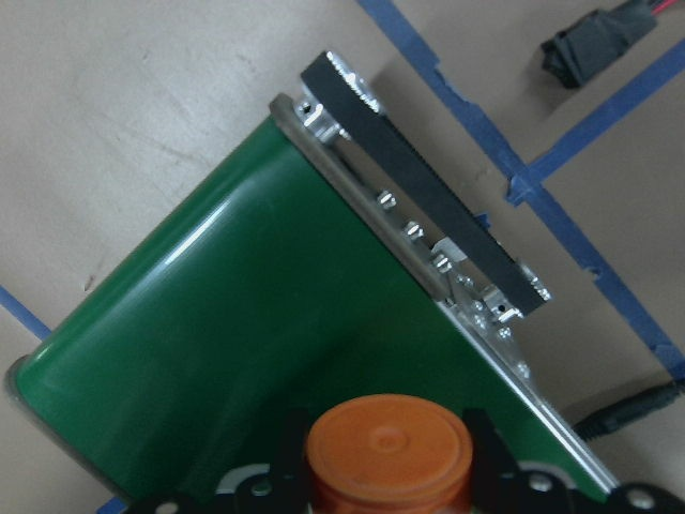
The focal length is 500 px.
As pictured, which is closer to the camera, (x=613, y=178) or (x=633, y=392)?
(x=613, y=178)

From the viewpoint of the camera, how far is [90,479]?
301 millimetres

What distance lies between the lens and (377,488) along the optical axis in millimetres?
124

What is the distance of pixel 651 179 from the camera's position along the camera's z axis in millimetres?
207

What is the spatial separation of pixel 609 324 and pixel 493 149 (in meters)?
0.100

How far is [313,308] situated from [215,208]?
0.148ft

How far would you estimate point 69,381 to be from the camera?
0.601 ft

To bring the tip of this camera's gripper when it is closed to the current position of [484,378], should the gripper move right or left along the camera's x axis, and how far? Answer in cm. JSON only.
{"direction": "right", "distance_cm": 3.4}

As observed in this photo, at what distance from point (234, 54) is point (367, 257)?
114 millimetres

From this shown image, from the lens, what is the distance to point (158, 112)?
0.221 m

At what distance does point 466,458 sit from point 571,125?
0.143 meters

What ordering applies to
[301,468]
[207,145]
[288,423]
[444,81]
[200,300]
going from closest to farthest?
[301,468], [288,423], [200,300], [444,81], [207,145]

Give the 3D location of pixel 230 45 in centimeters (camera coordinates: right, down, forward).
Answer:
(-4.8, -9.0, 20.9)

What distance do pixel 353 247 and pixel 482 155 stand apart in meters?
0.088

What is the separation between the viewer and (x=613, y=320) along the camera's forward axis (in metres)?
0.229

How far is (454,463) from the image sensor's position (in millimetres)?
129

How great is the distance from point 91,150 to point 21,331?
0.114 meters

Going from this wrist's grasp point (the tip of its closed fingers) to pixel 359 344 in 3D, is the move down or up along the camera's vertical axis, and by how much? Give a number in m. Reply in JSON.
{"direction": "up", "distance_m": 0.029}

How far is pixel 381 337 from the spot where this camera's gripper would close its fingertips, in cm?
3.2

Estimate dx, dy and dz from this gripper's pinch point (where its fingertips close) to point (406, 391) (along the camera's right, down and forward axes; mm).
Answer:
(9, -12, 11)

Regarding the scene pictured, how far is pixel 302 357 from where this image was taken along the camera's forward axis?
0.171 meters

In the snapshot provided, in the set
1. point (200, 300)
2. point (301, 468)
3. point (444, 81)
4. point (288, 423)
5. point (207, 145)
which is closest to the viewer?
point (301, 468)

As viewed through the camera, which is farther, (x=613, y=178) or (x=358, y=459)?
(x=613, y=178)

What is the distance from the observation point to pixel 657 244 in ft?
0.708

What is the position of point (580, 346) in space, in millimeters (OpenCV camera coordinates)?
(112, 41, 236)

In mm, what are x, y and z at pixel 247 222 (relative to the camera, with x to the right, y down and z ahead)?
(-31, -12, 157)
